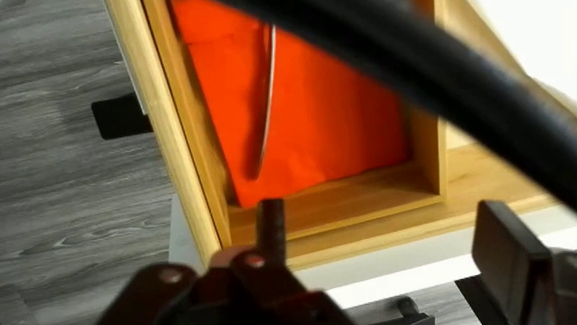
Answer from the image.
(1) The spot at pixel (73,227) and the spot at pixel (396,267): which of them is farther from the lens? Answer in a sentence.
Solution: Of the spot at pixel (73,227) and the spot at pixel (396,267), the more distant from the viewpoint is the spot at pixel (73,227).
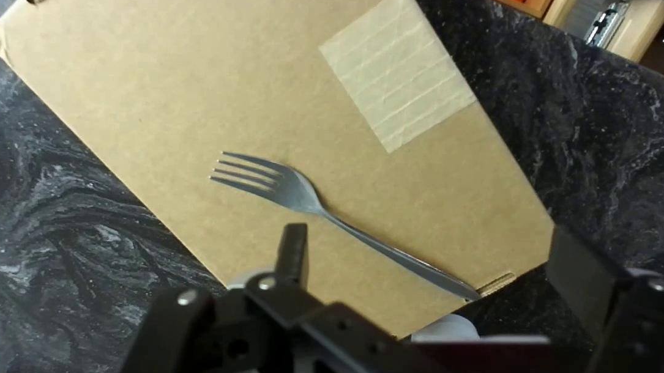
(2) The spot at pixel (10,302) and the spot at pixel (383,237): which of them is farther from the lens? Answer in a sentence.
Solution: Of the spot at pixel (10,302) and the spot at pixel (383,237), the more distant from the viewpoint is the spot at pixel (10,302).
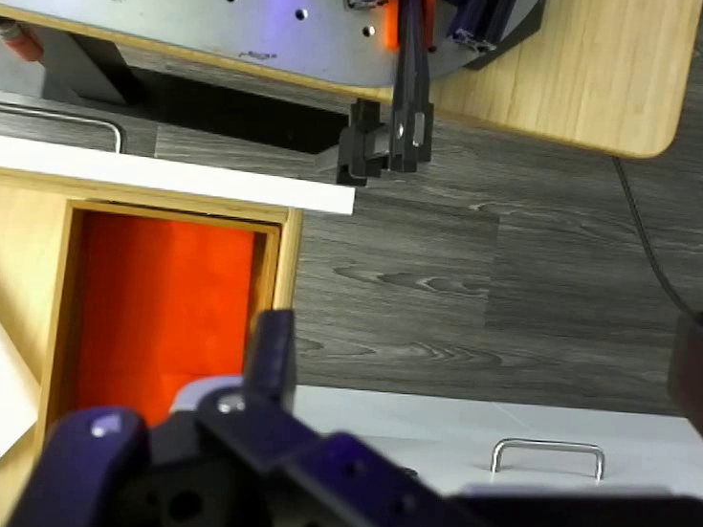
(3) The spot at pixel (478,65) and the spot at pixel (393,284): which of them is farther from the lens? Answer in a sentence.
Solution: Of the spot at pixel (478,65) and the spot at pixel (393,284), the more distant from the viewpoint is the spot at pixel (393,284).
